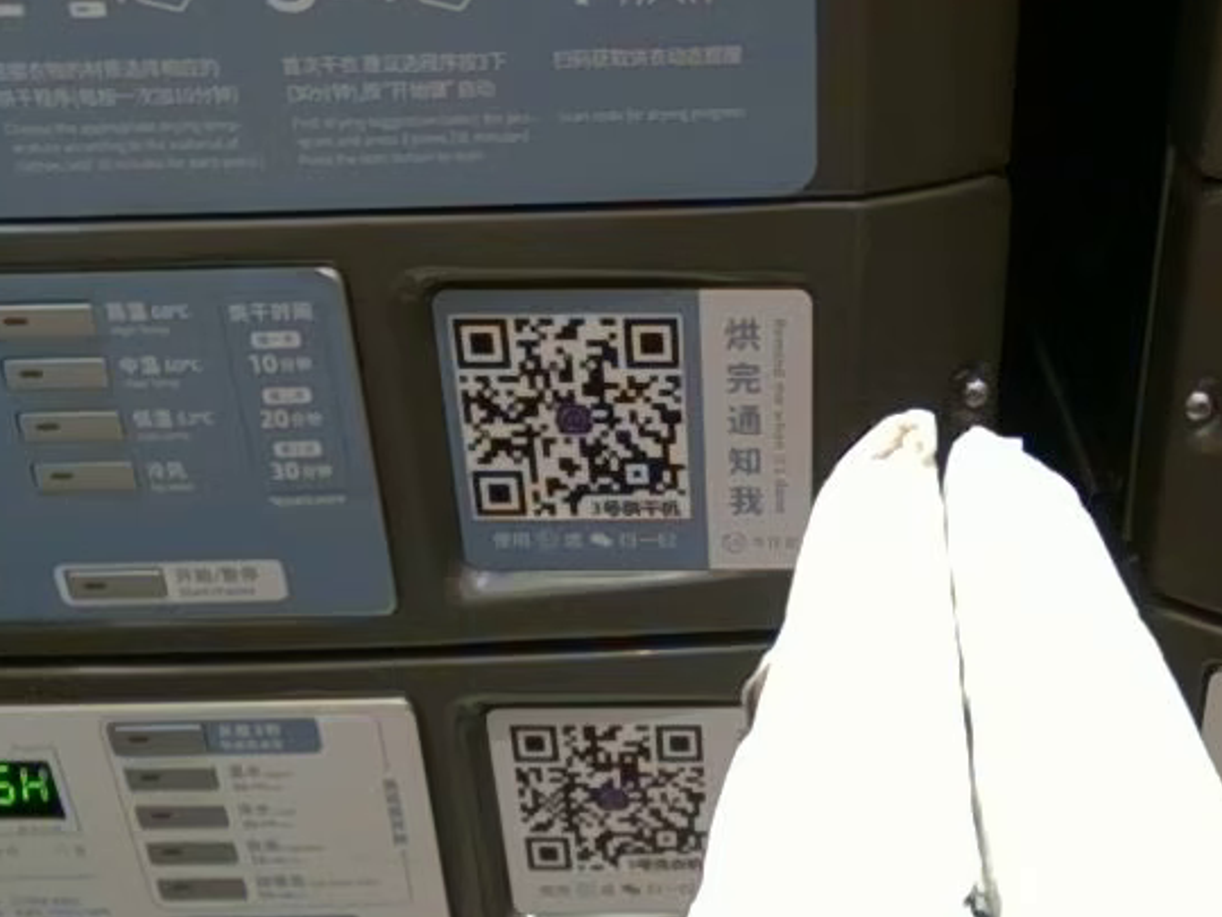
the QR sticker at 566,381 real width (inches)	2.5
